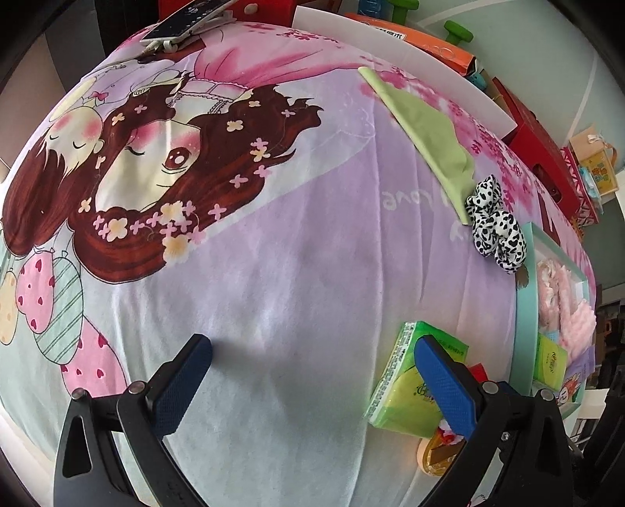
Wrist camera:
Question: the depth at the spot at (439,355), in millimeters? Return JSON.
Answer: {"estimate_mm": 87}

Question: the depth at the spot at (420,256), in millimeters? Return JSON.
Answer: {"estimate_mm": 153}

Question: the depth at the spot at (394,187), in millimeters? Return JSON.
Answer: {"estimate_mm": 163}

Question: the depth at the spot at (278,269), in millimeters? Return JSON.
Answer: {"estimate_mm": 129}

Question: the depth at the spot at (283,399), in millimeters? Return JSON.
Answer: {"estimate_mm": 113}

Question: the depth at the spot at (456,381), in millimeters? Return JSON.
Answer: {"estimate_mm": 70}

